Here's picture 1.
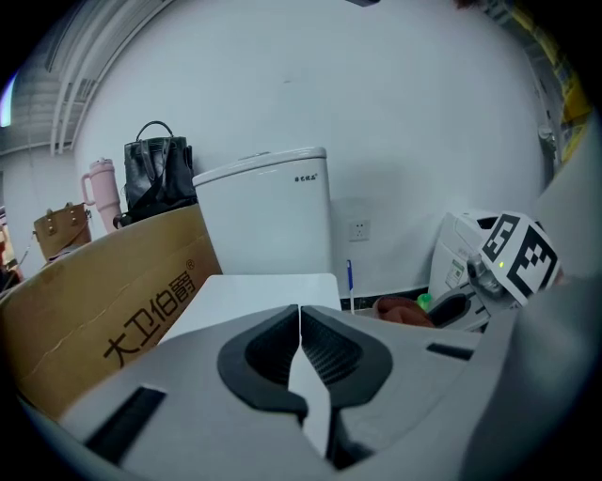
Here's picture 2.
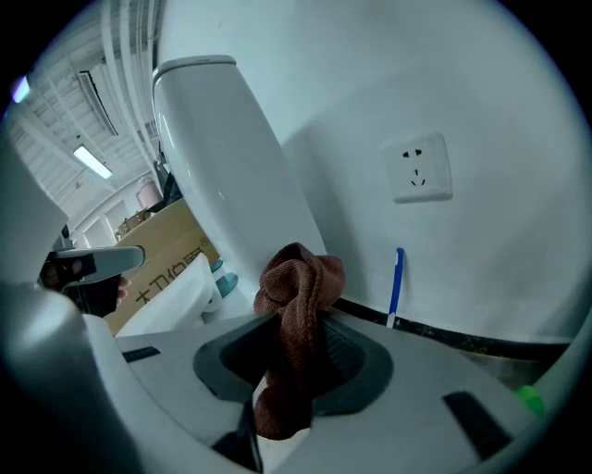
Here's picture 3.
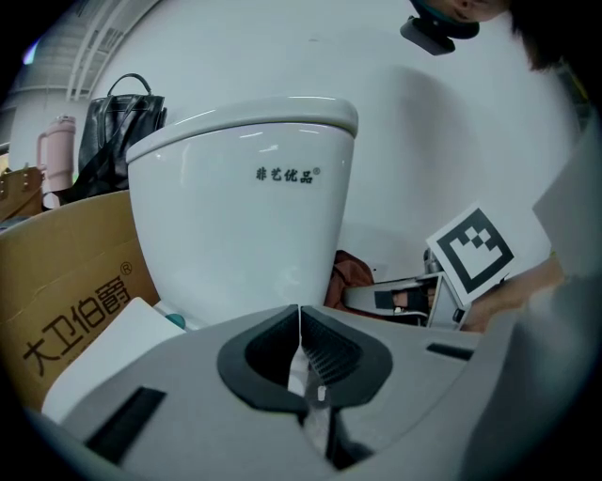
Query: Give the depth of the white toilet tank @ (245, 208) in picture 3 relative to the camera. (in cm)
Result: Somewhere near 11.7 cm.
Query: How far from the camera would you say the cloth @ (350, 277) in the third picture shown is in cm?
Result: Roughly 19.2 cm.
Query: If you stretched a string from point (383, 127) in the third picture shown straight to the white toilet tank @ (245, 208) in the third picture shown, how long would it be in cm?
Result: Looks like 33.2 cm.
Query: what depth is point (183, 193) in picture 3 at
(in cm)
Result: I'd estimate 12.4 cm.
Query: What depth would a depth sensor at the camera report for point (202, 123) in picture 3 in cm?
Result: 9.3 cm or so.
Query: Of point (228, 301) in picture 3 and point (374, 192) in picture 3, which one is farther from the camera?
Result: Point (374, 192) in picture 3.
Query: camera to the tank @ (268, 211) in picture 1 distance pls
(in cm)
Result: It's 33.1 cm away.
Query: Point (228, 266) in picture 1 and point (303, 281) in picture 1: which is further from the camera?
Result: The farther one is point (228, 266) in picture 1.
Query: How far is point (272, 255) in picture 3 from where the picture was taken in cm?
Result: Its depth is about 12.9 cm.
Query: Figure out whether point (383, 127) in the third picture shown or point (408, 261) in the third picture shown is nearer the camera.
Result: I'd say point (383, 127) in the third picture shown.
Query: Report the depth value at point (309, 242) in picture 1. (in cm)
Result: Roughly 35.1 cm.
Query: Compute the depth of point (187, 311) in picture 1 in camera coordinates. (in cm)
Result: 26.4 cm, roughly.
